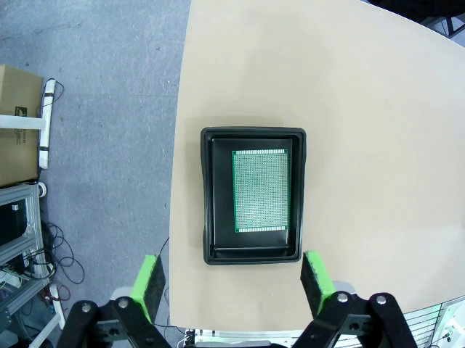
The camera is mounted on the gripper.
- Exceeds 300 mm in width: the black ESD tray located at x=227, y=246?
- Nope.
- Tell me: the black ESD tray located at x=227, y=246 or the brown cardboard box located at x=19, y=86, which is nearer the camera?
- The black ESD tray.
- I'm curious how long the black ESD tray located at x=227, y=246 is.
- About 187 mm.
